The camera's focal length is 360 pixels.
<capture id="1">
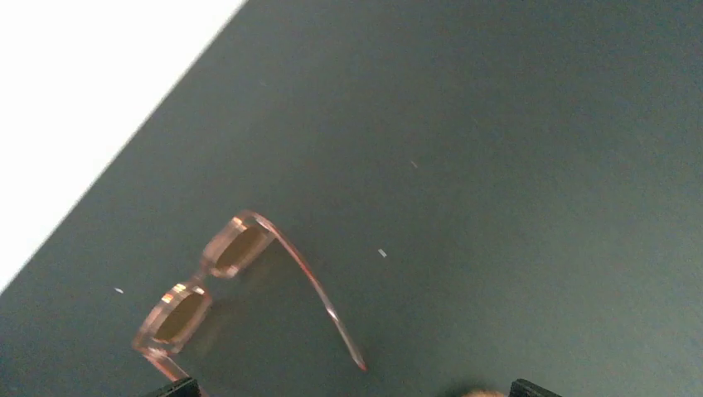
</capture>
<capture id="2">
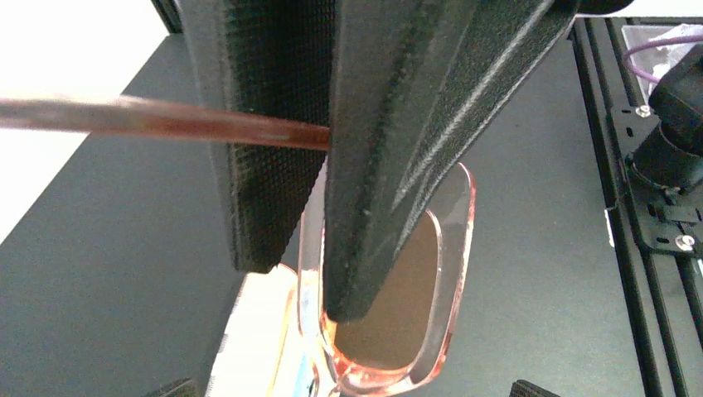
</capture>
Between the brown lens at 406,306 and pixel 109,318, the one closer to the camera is the brown lens at 406,306.
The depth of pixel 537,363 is 311 mm.
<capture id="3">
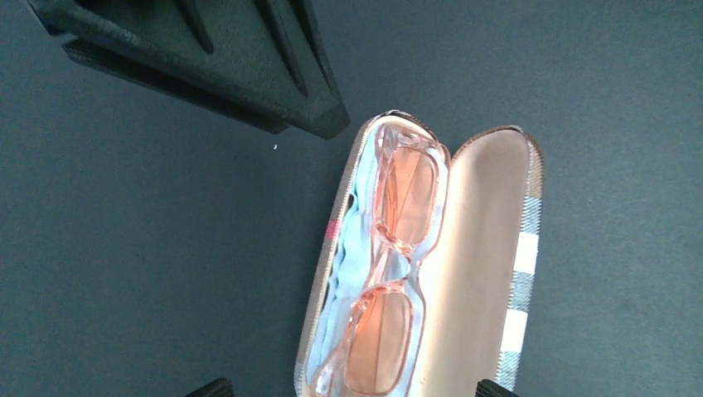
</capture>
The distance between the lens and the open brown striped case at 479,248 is 188 mm.
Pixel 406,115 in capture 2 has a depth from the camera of 47 mm.
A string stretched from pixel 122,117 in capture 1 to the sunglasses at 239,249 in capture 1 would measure 323 mm.
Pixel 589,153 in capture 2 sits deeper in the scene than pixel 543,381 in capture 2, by 122 mm.
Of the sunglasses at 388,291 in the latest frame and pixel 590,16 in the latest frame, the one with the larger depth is pixel 590,16 in the latest frame.
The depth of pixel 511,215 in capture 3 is 166 mm.
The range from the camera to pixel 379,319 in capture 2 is 90 mm.
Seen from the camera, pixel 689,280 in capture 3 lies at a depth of 175 mm.
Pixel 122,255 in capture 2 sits 420 mm from the camera.
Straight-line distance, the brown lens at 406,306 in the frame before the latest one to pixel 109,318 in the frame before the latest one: 411 mm.
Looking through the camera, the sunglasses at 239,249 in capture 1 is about 316 mm away.
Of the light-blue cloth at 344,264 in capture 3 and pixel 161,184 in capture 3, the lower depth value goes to the light-blue cloth at 344,264 in capture 3.
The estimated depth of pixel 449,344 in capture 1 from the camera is 242 mm.
